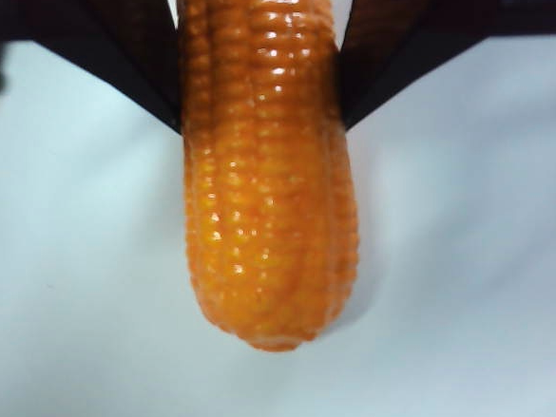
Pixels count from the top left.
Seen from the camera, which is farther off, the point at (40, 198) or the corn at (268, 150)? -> The point at (40, 198)
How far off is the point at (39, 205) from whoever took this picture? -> 17.1 cm
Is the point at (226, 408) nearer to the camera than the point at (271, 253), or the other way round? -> The point at (271, 253)
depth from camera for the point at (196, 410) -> 17.0 cm
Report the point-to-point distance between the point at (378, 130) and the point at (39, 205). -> 13.6 cm
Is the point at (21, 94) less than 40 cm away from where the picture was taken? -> Yes
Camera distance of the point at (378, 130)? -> 15.8 cm
